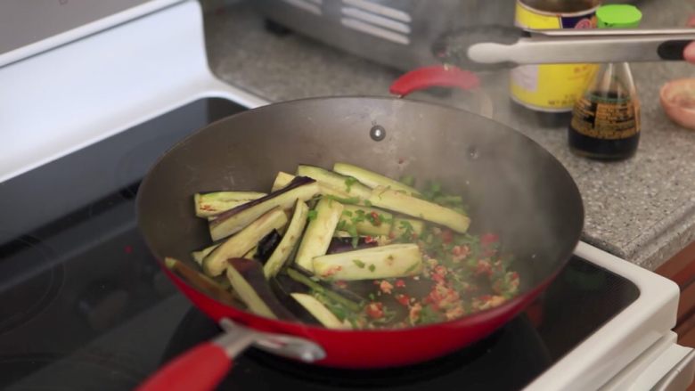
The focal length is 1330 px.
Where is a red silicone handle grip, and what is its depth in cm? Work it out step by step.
Pixel: (434, 79)
Endpoints: (391, 85), (477, 76)
Size in the image = √((477 − 391)² + (85 − 76)²) = 86 px
True size ≈ 7.2 cm
Distance from the camera = focal length × true size / size in the image = 1330 × 7.2 / 86 = 111.3 cm
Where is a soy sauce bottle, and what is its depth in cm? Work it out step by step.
Pixel: (608, 101)
Endpoints: (600, 158), (622, 4)
Size in the image = √((622 − 600)² + (158 − 4)²) = 156 px
True size ≈ 13.4 cm
Distance from the camera = focal length × true size / size in the image = 1330 × 13.4 / 156 = 114.2 cm
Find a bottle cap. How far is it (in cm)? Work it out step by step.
Pixel: (618, 16)
Endpoints: (596, 16), (641, 17)
Size in the image = √((641 − 596)² + (17 − 16)²) = 45 px
True size ≈ 3.8 cm
Distance from the camera = focal length × true size / size in the image = 1330 × 3.8 / 45 = 112.3 cm
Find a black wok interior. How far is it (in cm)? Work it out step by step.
Pixel: (408, 147)
Endpoints: (162, 158), (576, 186)
Size in the image = √((576 − 162)² + (186 − 158)²) = 415 px
True size ≈ 34.2 cm
Distance from the camera = focal length × true size / size in the image = 1330 × 34.2 / 415 = 109.6 cm
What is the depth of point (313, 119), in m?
1.122
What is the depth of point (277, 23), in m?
1.408
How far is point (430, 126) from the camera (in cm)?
111.4
